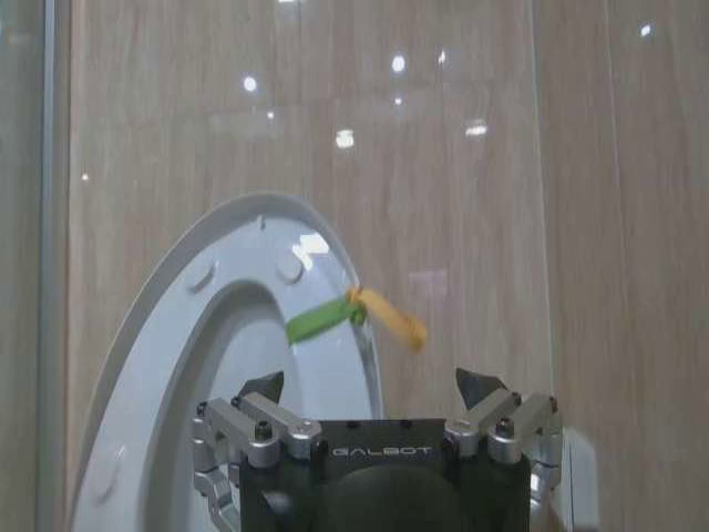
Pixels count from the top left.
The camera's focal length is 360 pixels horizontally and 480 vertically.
Input: For this image, is the surface at <650, 102> less than 87cm away from the camera?
Output: Yep.
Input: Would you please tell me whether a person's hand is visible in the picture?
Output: No, there is no person's hand visible in the picture.
Input: is the lid at pixel <223, 333> further away than 110cm from cam
Output: Nope.
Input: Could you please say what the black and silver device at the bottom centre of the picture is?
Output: A robot gripper
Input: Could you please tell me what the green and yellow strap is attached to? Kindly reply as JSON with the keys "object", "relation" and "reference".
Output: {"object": "green and yellow strap", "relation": "on", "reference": "raised toilet seat"}
Input: Say how far the surface at <121, 509> is from the lid at pixel <223, 333>.
Output: 18.7cm.
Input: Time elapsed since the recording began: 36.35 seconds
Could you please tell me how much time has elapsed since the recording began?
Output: 36.35 seconds
